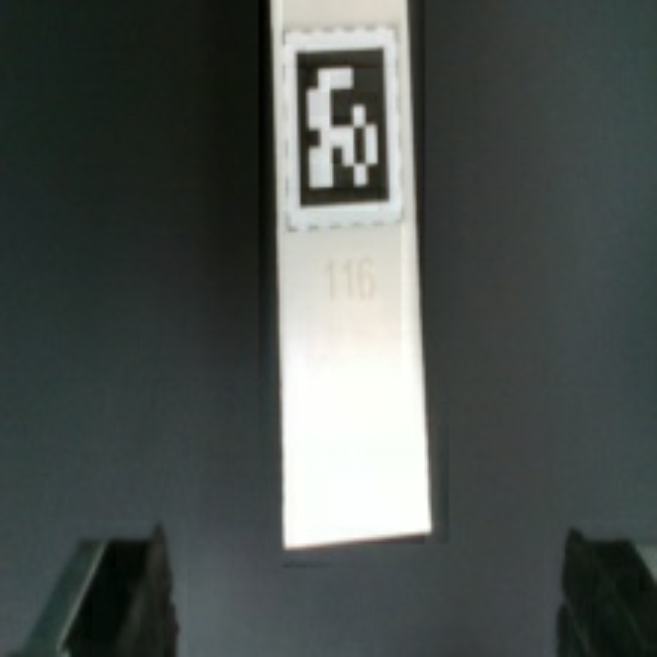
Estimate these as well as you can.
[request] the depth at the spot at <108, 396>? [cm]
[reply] 12.8cm
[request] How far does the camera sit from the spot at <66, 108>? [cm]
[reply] 13.4cm
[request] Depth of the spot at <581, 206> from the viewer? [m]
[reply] 0.137m
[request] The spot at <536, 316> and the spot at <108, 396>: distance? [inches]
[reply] 4.7in
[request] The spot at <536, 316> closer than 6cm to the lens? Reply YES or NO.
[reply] NO
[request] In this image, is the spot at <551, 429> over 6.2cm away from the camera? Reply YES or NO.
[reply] YES
